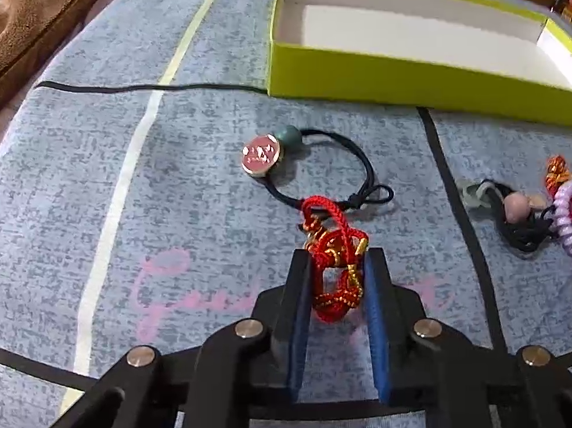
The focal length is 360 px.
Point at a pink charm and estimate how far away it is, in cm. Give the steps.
Position in the image: (262, 152)
Endpoints: (244, 171), (276, 139)
Apparent span = √((276 - 244)² + (171 - 139)²) = 45 px
Actual span ≈ 2.0 cm
Distance from the camera = focal length · actual span / apparent span = 360 · 2.0 / 45 = 16.0 cm
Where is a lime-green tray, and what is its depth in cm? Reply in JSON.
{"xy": [349, 36], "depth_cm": 25.5}
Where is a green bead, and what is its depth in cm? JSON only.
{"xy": [291, 138], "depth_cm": 16.6}
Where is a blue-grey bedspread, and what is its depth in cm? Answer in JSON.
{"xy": [114, 225], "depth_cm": 12.7}
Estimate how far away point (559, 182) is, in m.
0.178
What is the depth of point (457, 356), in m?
0.064
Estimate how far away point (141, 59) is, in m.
0.204
